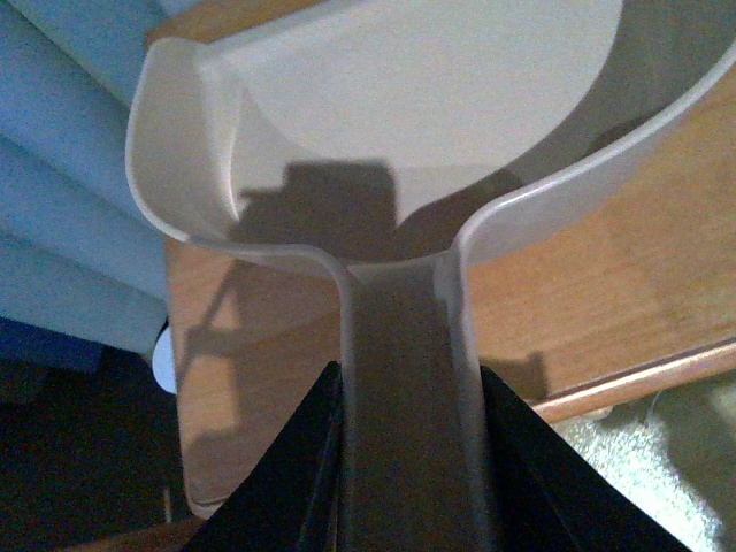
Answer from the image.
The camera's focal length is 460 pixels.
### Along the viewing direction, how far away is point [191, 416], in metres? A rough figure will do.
0.26 m

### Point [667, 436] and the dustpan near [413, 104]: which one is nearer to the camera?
the dustpan near [413, 104]

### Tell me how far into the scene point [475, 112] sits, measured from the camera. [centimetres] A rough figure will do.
19 cm

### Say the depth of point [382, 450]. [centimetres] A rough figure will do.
9 cm

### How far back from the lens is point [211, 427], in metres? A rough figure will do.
0.25 m

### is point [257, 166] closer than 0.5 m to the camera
yep

